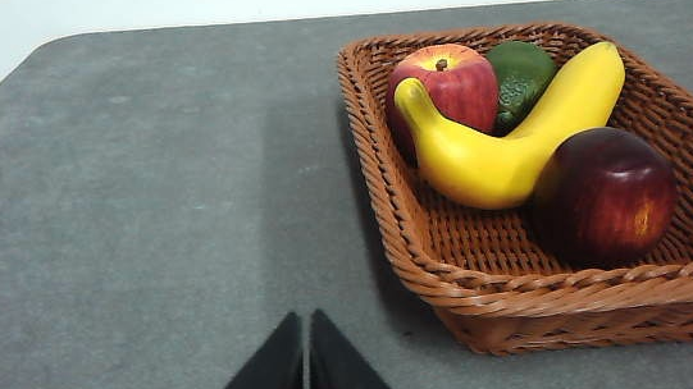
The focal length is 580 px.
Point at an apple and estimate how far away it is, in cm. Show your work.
Position in the image: (606, 195)
Opposite edges: (572, 263), (636, 136)
Apparent span = √((636 - 572)² + (263 - 136)²) = 142 px
Actual span ≈ 6.7 cm
Distance = focal length × actual span / apparent span = 580 × 6.7 / 142 = 27.4 cm
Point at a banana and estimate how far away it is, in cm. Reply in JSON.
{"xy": [483, 172], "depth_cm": 29.6}
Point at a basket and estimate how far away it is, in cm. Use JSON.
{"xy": [506, 297], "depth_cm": 20.7}
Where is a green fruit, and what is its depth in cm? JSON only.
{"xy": [523, 65], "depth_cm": 38.7}
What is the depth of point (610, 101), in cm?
35.1
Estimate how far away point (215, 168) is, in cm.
41.2
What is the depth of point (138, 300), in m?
0.30
